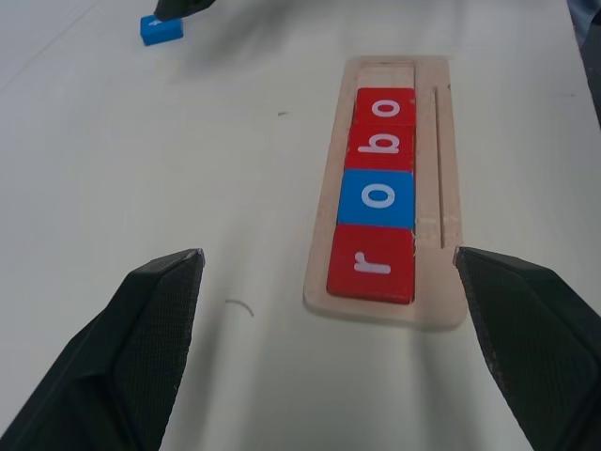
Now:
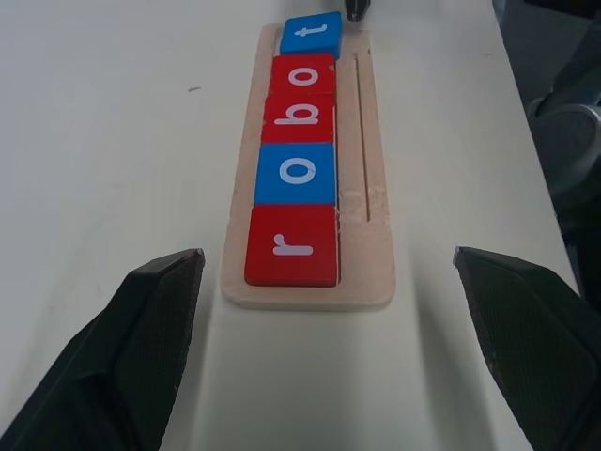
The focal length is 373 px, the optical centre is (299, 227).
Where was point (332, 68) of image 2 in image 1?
[413, 101]
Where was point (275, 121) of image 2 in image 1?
[358, 149]
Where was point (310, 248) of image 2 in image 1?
[388, 267]
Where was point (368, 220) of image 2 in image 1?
[442, 247]
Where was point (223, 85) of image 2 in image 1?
[309, 111]
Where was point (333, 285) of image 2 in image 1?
[407, 303]
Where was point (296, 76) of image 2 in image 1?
[379, 107]
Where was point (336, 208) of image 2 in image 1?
[413, 233]
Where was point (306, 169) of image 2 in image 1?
[386, 195]
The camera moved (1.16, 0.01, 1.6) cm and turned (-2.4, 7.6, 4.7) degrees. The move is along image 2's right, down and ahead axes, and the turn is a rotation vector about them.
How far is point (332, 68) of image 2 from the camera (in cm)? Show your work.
In image 1: (413, 101)
Lens distortion: small
Corrected for the turn = (413, 101) rotated by (2.4, -7.6, -4.7) degrees = (351, 80)
Parallax in x = 351 − 332 = 19 px
Pixels from centre = 351 − 299 = 52 px
Depth = (focal length × move right − pixels from centre × move ahead) ÷ parallax = (373 × 1.16 − 52 × 1.6) ÷ 19 = (432.68 − 83.2) ÷ 19 = 349.48 ÷ 19 = 18.4 cm
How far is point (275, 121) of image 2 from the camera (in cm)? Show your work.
In image 1: (358, 149)
Lens distortion: small
Corrected for the turn = (358, 149) rotated by (2.4, -7.6, -4.7) degrees = (301, 131)
Parallax in x = 301 − 275 = 26 px
Pixels from centre = 301 − 299 = 2 px
Depth = (focal length × move right − pixels from centre × move ahead) ÷ parallax = (373 × 1.16 − 2 × 1.6) ÷ 26 = (432.68 − 3.2) ÷ 26 = 429.48 ÷ 26 = 16.5 cm
